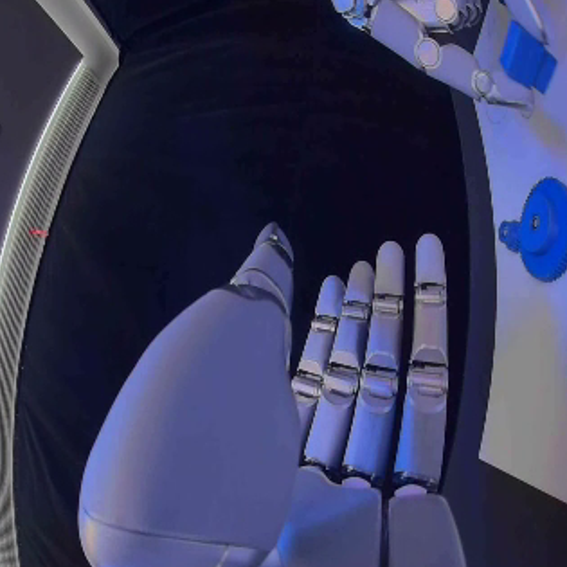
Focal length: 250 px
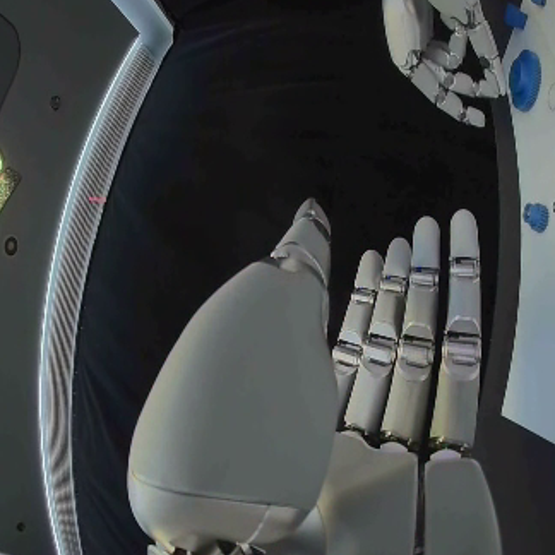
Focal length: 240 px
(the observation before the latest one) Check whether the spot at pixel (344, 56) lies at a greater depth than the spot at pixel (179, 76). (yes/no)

No

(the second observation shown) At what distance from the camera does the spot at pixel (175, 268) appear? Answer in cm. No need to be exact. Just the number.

80

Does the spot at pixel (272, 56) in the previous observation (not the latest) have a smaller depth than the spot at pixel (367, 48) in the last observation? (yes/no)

No

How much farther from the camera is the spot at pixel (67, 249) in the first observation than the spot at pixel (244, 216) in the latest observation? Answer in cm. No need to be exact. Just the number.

11

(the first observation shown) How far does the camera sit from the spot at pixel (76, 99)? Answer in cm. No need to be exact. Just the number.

102

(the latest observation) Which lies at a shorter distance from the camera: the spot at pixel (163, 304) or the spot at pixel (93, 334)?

spot at pixel (163, 304)

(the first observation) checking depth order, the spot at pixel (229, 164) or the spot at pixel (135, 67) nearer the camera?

spot at pixel (229, 164)

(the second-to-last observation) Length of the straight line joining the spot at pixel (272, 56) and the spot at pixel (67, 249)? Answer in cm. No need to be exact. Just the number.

110

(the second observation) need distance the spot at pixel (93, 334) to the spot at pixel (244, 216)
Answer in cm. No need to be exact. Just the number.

94

